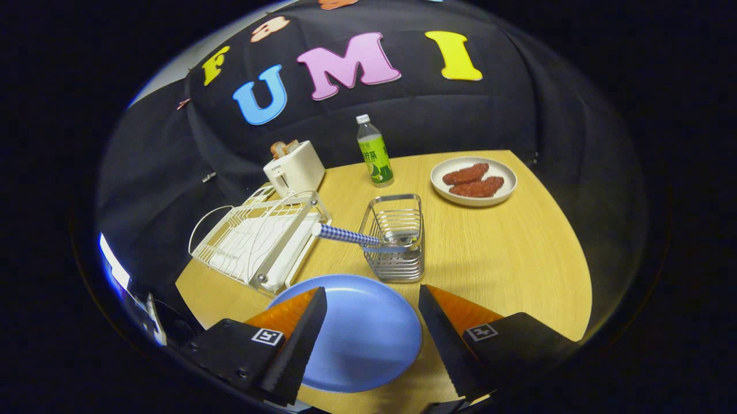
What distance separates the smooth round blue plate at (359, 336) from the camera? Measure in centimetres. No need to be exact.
The smooth round blue plate at (359, 336) sits about 18 cm away.
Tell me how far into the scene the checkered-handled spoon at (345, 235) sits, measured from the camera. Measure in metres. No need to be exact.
It's roughly 0.19 m from the lens.
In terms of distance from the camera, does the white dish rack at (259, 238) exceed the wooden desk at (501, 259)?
yes
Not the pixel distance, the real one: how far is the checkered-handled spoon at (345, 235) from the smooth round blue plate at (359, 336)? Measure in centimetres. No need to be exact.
Roughly 14 cm.
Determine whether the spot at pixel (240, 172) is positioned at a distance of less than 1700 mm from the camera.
yes
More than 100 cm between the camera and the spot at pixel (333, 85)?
no
